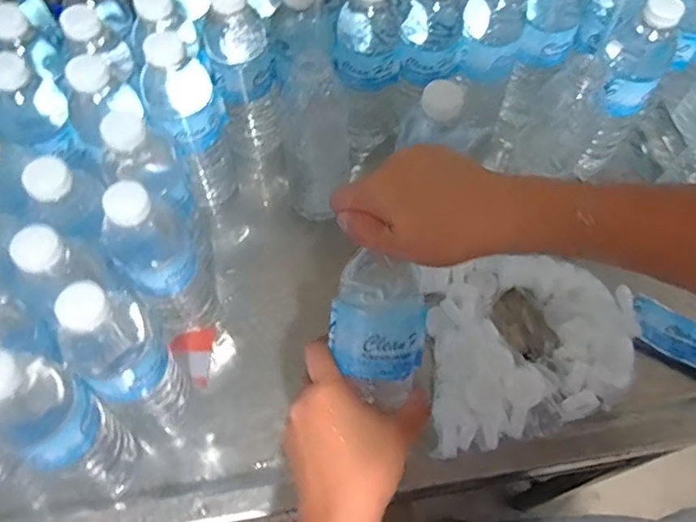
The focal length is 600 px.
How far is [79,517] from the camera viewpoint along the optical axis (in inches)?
20.05

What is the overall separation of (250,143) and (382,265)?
1.077 feet

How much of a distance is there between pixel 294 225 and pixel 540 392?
292 millimetres

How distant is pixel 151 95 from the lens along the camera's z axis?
1.680ft

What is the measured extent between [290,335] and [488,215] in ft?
0.936

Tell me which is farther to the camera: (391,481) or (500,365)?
(500,365)

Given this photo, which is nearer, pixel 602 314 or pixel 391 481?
pixel 391 481

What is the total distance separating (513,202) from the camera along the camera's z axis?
357 millimetres

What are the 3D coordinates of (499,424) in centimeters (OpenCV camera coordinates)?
(13.0, 14.1, 51.2)

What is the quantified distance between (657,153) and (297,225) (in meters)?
0.429

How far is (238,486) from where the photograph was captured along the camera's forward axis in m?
0.508

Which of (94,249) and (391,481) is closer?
(391,481)

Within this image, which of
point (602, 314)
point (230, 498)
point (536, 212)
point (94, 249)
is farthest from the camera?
point (602, 314)

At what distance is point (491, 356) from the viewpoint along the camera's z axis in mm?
531

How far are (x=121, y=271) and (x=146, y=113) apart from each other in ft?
0.468

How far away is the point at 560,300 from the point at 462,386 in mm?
136

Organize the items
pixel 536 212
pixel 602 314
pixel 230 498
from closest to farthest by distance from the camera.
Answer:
pixel 536 212, pixel 230 498, pixel 602 314

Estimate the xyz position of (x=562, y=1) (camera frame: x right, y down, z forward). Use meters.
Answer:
(0.213, -0.258, 0.591)

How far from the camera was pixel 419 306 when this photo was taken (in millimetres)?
415

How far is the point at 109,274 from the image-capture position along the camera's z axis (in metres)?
0.457

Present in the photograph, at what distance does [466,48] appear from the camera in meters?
0.577

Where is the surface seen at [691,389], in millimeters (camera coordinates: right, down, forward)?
(328, 123, 568)

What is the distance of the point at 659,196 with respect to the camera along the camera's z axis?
0.346 m
